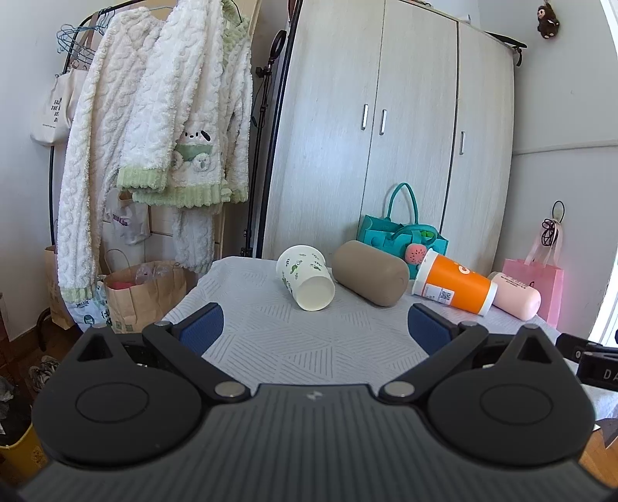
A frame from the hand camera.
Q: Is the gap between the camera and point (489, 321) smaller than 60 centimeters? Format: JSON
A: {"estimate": true}
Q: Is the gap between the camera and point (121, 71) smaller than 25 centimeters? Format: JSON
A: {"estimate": false}
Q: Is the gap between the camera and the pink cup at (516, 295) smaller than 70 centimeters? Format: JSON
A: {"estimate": true}
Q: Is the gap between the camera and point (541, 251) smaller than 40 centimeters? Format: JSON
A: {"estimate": false}
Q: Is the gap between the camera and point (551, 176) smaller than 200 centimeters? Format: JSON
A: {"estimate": true}
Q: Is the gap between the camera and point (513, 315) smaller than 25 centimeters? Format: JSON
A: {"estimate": false}
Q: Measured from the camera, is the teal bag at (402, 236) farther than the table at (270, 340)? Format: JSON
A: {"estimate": true}
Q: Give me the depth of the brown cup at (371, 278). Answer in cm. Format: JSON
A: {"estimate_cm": 39.4}
